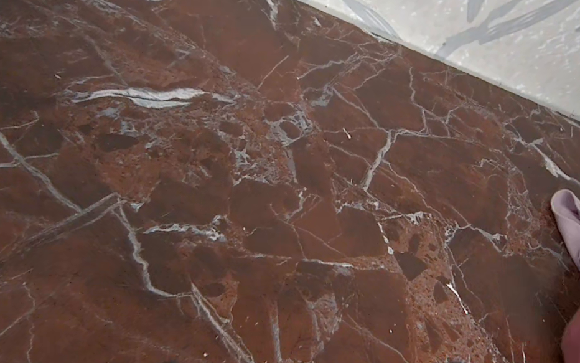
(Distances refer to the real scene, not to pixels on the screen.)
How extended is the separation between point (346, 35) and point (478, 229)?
0.245 metres

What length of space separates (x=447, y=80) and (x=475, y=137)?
0.079 meters

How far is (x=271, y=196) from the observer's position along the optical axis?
0.344 meters

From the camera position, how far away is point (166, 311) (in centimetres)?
28.1

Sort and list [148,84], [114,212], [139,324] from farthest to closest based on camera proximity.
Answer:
[148,84], [114,212], [139,324]

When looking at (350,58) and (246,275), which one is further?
(350,58)

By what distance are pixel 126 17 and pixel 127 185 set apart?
0.159 m

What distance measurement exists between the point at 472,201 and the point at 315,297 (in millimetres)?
205

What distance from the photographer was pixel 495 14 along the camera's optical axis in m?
0.492

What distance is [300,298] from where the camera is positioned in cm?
31.4

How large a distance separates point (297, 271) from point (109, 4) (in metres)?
0.275

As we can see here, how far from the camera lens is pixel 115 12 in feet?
1.234

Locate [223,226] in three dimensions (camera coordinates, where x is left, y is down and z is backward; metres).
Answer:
(0.049, 0.030, -0.320)

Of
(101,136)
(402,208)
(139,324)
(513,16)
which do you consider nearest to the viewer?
(139,324)

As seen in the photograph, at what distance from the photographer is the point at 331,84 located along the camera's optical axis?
0.427 meters

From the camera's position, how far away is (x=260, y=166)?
0.354 metres

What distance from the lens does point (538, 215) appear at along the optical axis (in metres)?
0.442

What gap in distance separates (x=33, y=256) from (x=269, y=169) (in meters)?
0.170

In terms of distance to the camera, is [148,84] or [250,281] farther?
[148,84]

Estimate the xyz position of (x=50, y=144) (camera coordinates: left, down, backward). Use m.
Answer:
(0.167, -0.026, -0.305)

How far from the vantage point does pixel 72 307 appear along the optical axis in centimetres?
26.6

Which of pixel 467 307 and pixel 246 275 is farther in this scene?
pixel 467 307

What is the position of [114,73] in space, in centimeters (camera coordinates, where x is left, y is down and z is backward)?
(14.2, -8.4, -34.8)
